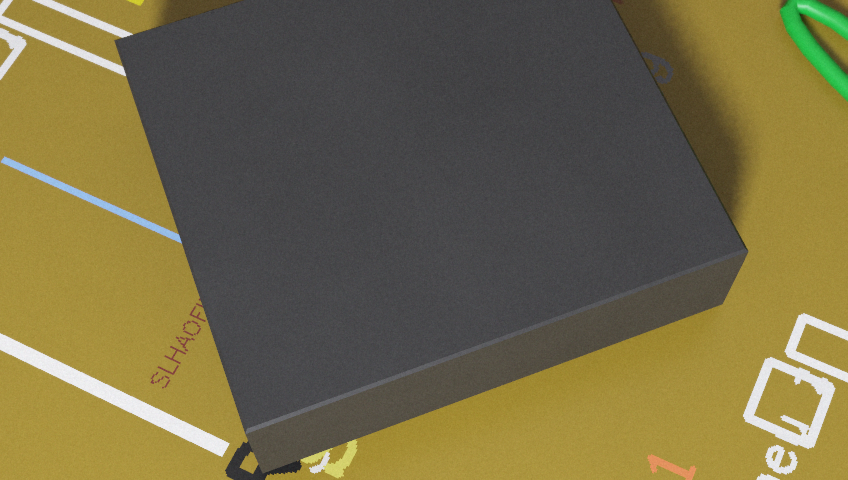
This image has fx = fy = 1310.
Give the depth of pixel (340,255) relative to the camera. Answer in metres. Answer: 0.316 metres
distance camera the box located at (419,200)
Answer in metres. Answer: 0.323 metres
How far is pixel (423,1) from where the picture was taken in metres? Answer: 0.349 metres
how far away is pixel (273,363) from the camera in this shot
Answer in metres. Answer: 0.304 metres
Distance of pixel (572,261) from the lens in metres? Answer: 0.315 metres
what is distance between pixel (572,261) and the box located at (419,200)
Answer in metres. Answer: 0.041 metres
